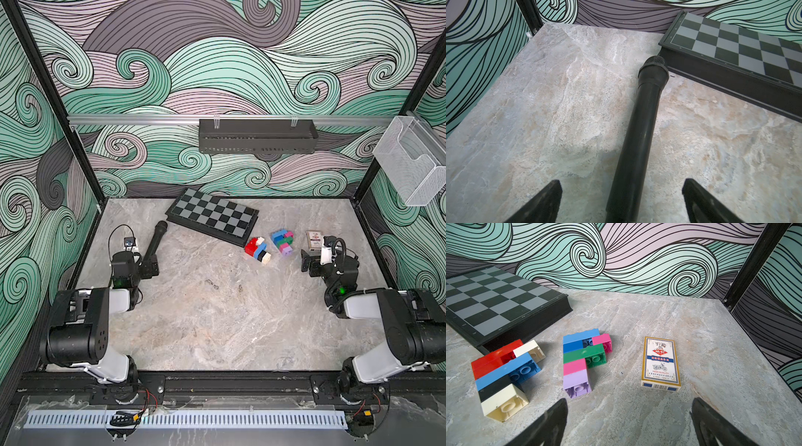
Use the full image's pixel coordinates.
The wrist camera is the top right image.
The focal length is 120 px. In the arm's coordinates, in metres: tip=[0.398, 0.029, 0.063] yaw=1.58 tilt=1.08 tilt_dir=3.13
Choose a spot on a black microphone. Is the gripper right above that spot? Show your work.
Black microphone: at (646, 108)
Spot straight below the gripper: (620, 189)
Gap right in the picture ≈ 0.033 m
Gap up in the picture ≈ 0.086 m
Picture right, in the arm's axes = (cos(yaw), sin(yaw)) = (cos(1.58), sin(1.58)) = (-0.009, 1.000)
Picture up, in the arm's axes = (-sin(yaw), cos(yaw)) = (-1.000, -0.009)
Move = gap right × picture right + gap up × picture up = 0.033 × (-0.009, 1.000) + 0.086 × (-1.000, -0.009) = (-0.086, 0.032) m
Goal = tip + move = (0.398, 0.029) + (-0.086, 0.032) = (0.312, 0.061) m
Distance to move = √((-0.086)² + 0.032²) = 0.092 m
Lined up (within 0.02 m)? 0.092 ≥ 0.02, so no
